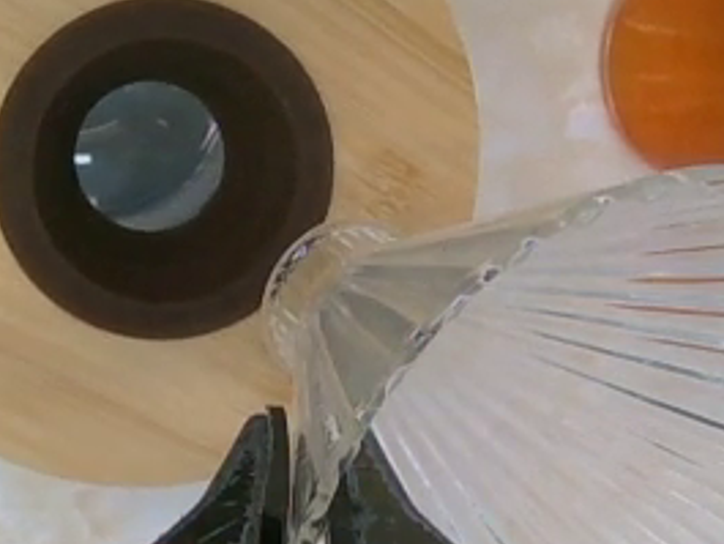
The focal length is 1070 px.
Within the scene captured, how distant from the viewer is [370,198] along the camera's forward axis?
20.3cm

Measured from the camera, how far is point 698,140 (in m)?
0.348

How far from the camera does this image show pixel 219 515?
10.4 centimetres

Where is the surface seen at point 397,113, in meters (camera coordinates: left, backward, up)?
(-0.007, -0.200, 0.029)

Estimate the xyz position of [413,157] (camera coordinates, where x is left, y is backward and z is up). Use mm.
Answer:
(-10, -203, 22)

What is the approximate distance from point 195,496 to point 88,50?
0.699 ft

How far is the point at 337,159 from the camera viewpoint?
19.9 cm

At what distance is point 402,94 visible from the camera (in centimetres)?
20.0

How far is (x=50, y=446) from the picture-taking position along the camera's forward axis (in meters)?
0.193

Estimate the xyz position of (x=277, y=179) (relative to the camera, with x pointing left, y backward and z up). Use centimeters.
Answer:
(1.6, -20.0, 1.7)

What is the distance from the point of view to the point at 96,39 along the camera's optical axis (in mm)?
180

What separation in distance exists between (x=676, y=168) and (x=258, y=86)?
0.222 m

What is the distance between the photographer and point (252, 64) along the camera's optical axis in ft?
0.621

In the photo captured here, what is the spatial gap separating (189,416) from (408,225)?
5.5cm

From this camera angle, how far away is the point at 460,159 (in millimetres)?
206
